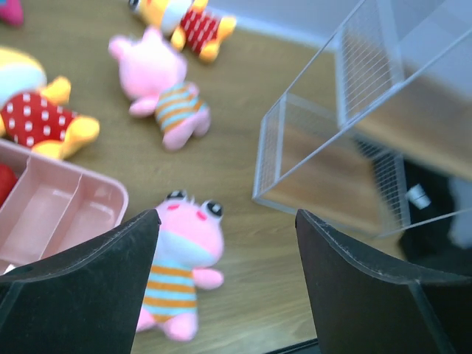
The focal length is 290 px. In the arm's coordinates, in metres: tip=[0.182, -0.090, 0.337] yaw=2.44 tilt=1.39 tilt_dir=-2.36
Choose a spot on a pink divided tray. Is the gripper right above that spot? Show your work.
Pink divided tray: at (76, 217)
Going straight down, the gripper lands at: (138, 292)
Gap right in the image ≈ -0.099 m
Gap up in the image ≈ 0.093 m
Image right, in the arm's axes = (cos(yaw), sin(yaw)) = (cos(2.44), sin(2.44)) = (-0.764, 0.645)
Image up, in the arm's axes = (-sin(yaw), cos(yaw)) = (-0.645, -0.764)
Move = gap right × image right + gap up × image up = -0.099 × (-0.764, 0.645) + 0.093 × (-0.645, -0.764) = (0.016, -0.135) m
Goal = tip + move = (0.182, -0.090) + (0.016, -0.135) = (0.198, -0.225) m
Length of the move = √(0.016² + (-0.135)²) = 0.136 m
Lined up (within 0.02 m)? 0.136 ≥ 0.02, so no
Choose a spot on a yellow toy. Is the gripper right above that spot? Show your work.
Yellow toy: at (40, 125)
Going straight down, the gripper lands at: (138, 292)
Gap right in the image ≈ -0.164 m
Gap up in the image ≈ 0.189 m
Image right, in the arm's axes = (cos(yaw), sin(yaw)) = (cos(2.44), sin(2.44)) = (-0.764, 0.645)
Image up, in the arm's axes = (-sin(yaw), cos(yaw)) = (-0.645, -0.764)
Move = gap right × image right + gap up × image up = -0.164 × (-0.764, 0.645) + 0.189 × (-0.645, -0.764) = (0.003, -0.250) m
Goal = tip + move = (0.182, -0.090) + (0.003, -0.250) = (0.185, -0.340) m
Length of the move = √(0.003² + (-0.250)²) = 0.250 m
Lined up (within 0.02 m)? 0.250 ≥ 0.02, so no
